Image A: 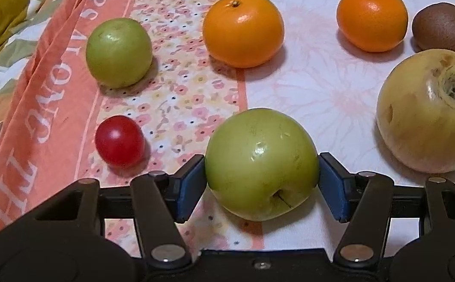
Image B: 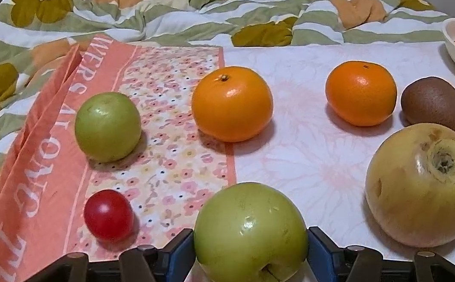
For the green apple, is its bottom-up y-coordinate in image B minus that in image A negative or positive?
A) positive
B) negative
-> B)
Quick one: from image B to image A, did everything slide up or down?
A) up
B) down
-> A)
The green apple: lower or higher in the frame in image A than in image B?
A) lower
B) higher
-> B)
